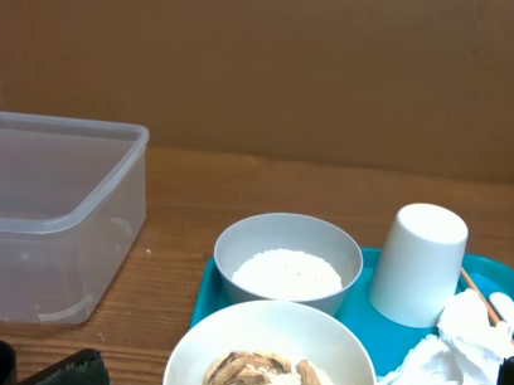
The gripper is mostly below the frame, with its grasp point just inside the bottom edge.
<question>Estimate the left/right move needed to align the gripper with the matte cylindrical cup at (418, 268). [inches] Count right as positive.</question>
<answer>3.5</answer>
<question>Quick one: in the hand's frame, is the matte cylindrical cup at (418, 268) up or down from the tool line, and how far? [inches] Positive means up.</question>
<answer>-3.7</answer>
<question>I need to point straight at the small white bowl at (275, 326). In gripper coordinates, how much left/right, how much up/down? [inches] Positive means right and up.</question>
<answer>-0.8, -4.5</answer>
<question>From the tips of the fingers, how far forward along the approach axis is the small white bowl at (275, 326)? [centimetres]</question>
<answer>15.3</answer>
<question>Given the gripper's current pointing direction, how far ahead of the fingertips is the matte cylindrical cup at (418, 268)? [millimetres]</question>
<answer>199</answer>
